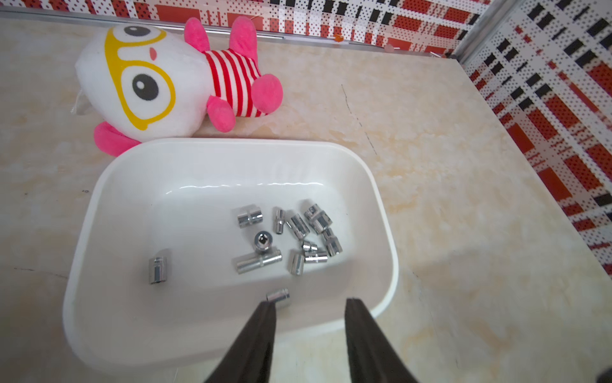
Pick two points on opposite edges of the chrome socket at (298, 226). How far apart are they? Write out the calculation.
Real size ≈ 2.6 cm
Edges: (291, 217), (305, 236)
Size in pixels = √((305 - 291)² + (236 - 217)²) = 24 px
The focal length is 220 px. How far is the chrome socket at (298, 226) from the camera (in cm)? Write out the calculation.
Depth = focal length × real size / size in pixels = 220 × 2.6 / 24 = 23.8 cm
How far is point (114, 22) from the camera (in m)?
0.352
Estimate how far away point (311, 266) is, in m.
0.242
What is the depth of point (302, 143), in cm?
23.1
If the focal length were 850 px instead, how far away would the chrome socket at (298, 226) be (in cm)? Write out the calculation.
Depth = focal length × real size / size in pixels = 850 × 2.6 / 24 = 92.1 cm
